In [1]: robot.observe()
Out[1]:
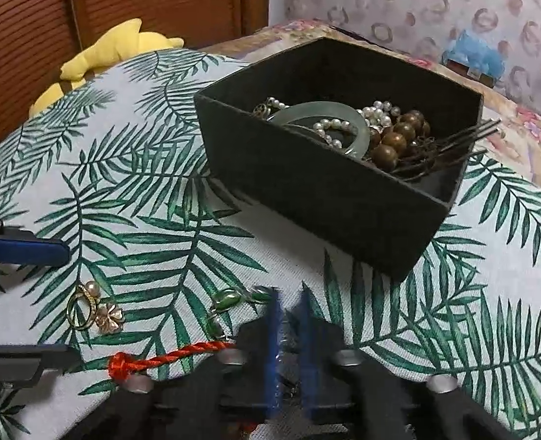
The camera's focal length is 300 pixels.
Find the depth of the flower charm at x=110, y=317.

122 mm.

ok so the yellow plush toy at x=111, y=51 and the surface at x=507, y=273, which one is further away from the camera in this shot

The yellow plush toy at x=111, y=51.

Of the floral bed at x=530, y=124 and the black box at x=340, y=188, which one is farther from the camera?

The floral bed.

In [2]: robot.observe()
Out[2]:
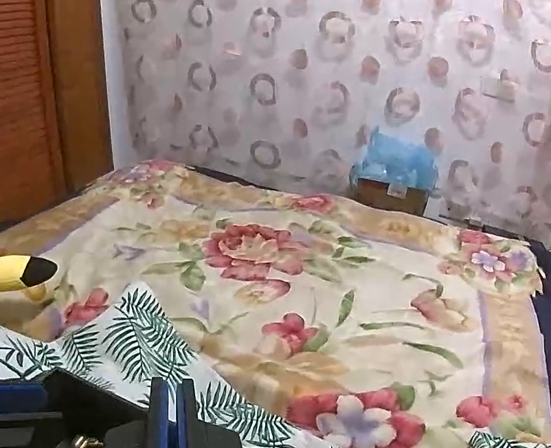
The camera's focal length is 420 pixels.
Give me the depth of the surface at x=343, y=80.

1822 mm.

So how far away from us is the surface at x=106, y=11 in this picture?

1951 mm.

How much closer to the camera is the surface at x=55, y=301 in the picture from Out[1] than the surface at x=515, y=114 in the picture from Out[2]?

1474 mm.

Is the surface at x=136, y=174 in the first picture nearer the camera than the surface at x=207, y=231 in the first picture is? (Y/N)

N.

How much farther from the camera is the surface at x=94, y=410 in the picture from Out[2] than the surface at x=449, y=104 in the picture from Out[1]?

30 mm.

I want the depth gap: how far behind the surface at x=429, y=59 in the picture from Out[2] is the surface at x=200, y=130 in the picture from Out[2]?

439 mm.

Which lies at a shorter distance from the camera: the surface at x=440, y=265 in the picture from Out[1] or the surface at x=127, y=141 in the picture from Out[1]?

The surface at x=440, y=265 in the picture from Out[1].

